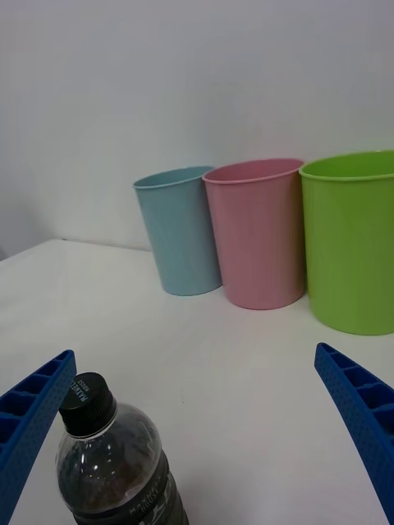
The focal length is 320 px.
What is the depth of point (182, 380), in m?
0.440
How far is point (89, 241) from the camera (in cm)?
107.9
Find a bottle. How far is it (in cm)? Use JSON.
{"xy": [104, 460], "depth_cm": 19.2}
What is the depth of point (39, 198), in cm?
113.4
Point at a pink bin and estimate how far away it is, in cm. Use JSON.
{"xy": [256, 219], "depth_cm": 48.7}
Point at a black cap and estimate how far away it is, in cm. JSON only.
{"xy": [89, 404], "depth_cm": 18.3}
